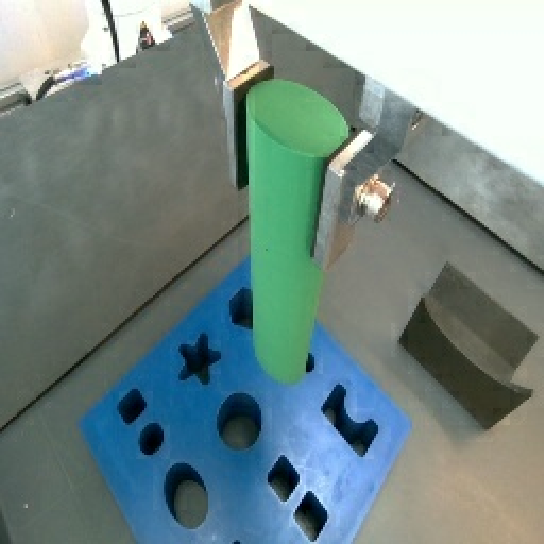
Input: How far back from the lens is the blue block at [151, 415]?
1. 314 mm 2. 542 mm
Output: 1.
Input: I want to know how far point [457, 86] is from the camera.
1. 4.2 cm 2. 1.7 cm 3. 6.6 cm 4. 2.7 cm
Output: 3.
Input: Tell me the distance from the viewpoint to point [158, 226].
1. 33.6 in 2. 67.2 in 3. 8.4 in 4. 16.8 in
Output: 4.
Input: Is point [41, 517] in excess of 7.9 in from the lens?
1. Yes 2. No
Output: 1.
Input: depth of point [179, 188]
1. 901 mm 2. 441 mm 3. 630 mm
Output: 2.
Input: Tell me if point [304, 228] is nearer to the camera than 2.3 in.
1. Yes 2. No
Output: 2.
